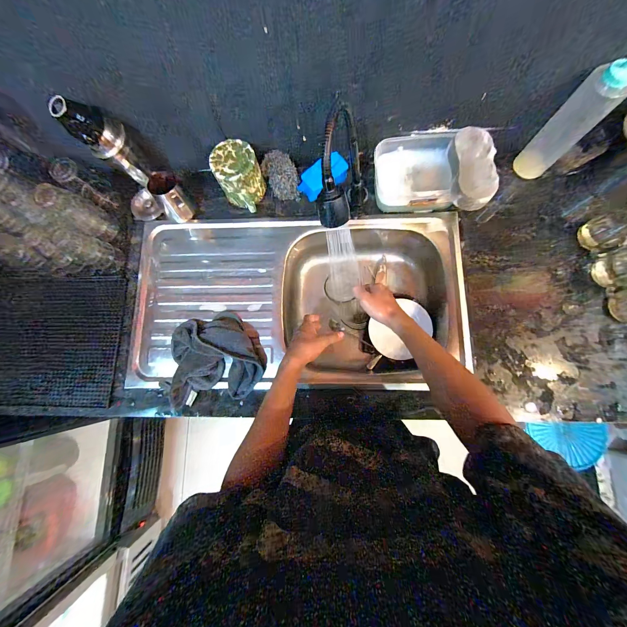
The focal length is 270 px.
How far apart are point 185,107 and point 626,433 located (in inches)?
72.35

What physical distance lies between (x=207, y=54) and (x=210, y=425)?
1.484 m

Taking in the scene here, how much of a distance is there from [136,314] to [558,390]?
92.7 cm

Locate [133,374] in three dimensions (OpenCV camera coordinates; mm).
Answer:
(-401, 136, 603)

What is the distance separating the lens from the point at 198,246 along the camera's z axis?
719 mm

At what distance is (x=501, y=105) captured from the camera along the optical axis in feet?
1.753

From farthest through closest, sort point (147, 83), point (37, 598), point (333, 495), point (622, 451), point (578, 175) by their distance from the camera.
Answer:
point (622, 451), point (37, 598), point (578, 175), point (147, 83), point (333, 495)

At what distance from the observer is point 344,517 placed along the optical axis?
43.2cm

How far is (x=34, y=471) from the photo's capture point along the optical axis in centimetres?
86.6

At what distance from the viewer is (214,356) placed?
0.580 meters

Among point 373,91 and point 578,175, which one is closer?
point 373,91

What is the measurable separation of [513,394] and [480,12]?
69.0 centimetres

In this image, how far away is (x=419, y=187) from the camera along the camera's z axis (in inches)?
24.80

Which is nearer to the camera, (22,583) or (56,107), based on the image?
(56,107)

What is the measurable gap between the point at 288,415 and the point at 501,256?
57.1cm

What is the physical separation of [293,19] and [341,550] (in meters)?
0.903

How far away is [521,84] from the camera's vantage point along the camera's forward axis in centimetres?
50.4

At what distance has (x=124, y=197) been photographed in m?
0.671

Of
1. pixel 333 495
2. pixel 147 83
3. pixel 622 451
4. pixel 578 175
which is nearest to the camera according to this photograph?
pixel 333 495

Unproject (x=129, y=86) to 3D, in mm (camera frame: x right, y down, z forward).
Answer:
(-361, -446, 531)

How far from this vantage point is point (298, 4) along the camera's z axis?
48.3 cm

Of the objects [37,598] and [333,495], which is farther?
[37,598]

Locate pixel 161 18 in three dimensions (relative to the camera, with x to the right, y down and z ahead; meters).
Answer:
(-0.278, -0.540, 0.496)
